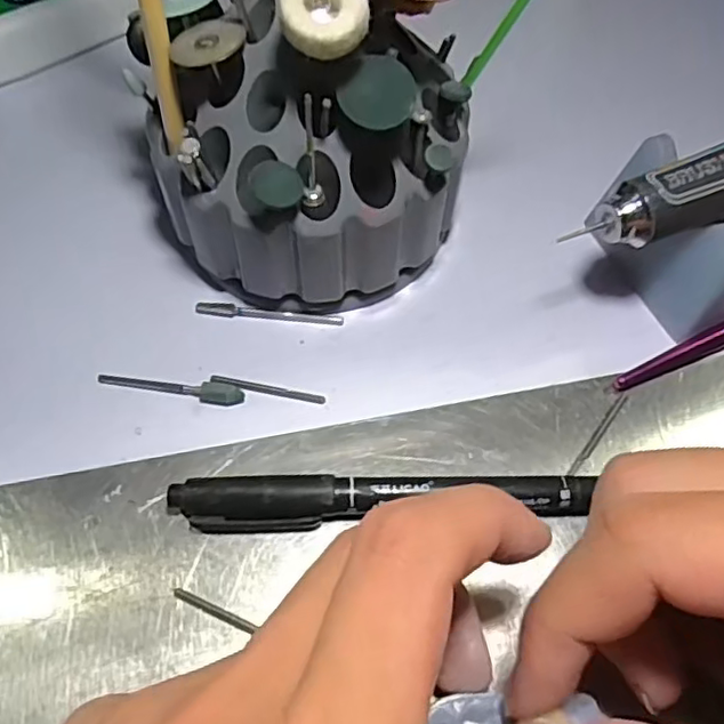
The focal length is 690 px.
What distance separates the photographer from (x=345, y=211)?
0.655ft

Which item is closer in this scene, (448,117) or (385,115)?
(385,115)

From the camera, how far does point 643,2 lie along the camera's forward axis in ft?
1.175

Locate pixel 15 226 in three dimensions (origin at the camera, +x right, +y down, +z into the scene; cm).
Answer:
(-14.2, -5.5, 28.3)

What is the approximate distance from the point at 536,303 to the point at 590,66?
17.5 centimetres

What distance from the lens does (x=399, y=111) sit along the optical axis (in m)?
0.182

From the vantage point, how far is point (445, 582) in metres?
0.123

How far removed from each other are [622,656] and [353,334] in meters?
0.126

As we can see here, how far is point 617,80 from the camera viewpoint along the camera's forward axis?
1.133 ft

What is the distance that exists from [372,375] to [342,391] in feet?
0.039

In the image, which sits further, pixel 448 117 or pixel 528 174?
pixel 528 174

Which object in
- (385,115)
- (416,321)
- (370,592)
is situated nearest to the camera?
(370,592)

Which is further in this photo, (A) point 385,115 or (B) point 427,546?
(A) point 385,115

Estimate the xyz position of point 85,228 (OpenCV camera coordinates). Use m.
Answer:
(-0.117, -0.056, 0.292)

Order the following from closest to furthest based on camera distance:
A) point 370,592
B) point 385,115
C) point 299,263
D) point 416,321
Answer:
point 370,592, point 385,115, point 299,263, point 416,321

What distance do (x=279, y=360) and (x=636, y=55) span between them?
10.15 inches

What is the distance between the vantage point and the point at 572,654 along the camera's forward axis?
136mm

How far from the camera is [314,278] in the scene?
0.726 ft

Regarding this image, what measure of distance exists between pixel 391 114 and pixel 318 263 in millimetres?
52

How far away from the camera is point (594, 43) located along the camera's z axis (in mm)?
353

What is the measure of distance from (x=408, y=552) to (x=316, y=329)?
12.3 centimetres

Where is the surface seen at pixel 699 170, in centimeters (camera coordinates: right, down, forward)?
(10.0, -5.7, 20.6)

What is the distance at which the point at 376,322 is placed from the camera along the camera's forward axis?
0.779 ft
